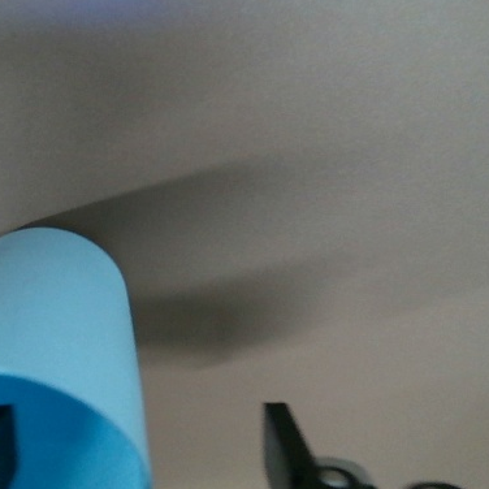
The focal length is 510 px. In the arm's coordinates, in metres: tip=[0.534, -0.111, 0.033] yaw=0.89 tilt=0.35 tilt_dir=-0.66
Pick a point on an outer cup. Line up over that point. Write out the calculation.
Outer cup: at (30, 329)
Going straight down, the gripper lands at: (140, 416)
Gap right in the image ≈ -0.024 m
Gap up in the image ≈ 0.050 m
Image right, in the arm's axes = (cos(yaw), sin(yaw)) = (cos(0.89), sin(0.89)) = (0.629, 0.777)
Image up, in the arm's axes = (-sin(yaw), cos(yaw)) = (-0.777, 0.629)
Move = gap right × image right + gap up × image up = -0.024 × (0.629, 0.777) + 0.050 × (-0.777, 0.629) = (-0.054, 0.013) m
New position = tip + move = (0.534, -0.111) + (-0.054, 0.013) = (0.480, -0.098) m
Length of the move = √((-0.054)² + 0.013²) = 0.056 m
Lined up before moving (within 0.02 m)? 0.056 ≥ 0.02, so no
